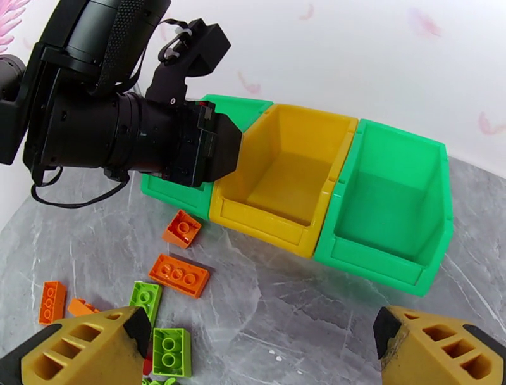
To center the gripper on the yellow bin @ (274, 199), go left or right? right
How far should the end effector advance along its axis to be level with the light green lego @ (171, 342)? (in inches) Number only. 2.6
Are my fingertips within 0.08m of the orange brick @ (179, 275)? no
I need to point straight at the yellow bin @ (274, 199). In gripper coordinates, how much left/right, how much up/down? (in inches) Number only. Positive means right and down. (0.7, 2.9)
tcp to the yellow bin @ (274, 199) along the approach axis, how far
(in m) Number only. 0.235
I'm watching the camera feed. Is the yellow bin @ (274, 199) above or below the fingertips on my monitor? above
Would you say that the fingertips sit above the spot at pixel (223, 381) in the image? yes
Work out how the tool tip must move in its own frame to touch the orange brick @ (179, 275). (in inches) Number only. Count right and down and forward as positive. (-3.5, 4.6, 5.5)
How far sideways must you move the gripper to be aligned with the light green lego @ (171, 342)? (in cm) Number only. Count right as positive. -8.6
